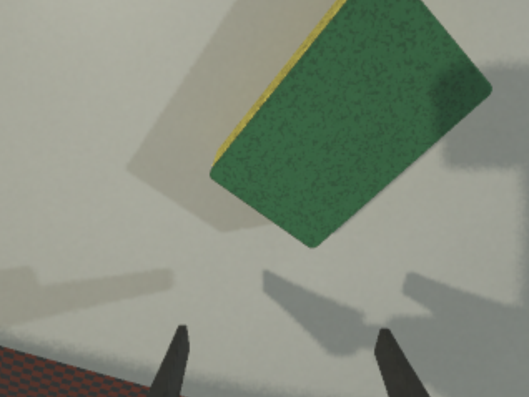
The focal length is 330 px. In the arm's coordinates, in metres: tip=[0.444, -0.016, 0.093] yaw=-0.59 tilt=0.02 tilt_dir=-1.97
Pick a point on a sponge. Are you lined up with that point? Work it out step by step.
Sponge: pixel (350, 108)
Going straight down, the gripper lands at: (276, 246)
Error right in the picture ≈ 0.023 m
Error up in the picture ≈ 0.083 m
Picture right, in the arm's axes = (cos(yaw), sin(yaw)) = (cos(-0.59), sin(-0.59)) = (0.831, -0.556)
Picture up, in the arm's axes = (-sin(yaw), cos(yaw)) = (0.556, 0.831)
Move = error right × picture right + error up × picture up = 0.023 × (0.831, -0.556) + 0.083 × (0.556, 0.831) = (0.065, 0.056) m
Target = tip + move = (0.444, -0.016) + (0.065, 0.056) = (0.509, 0.040) m
Length of the move = √(0.065² + 0.056²) = 0.086 m
Lined up (within 0.02 m)? 0.086 ≥ 0.02, so no
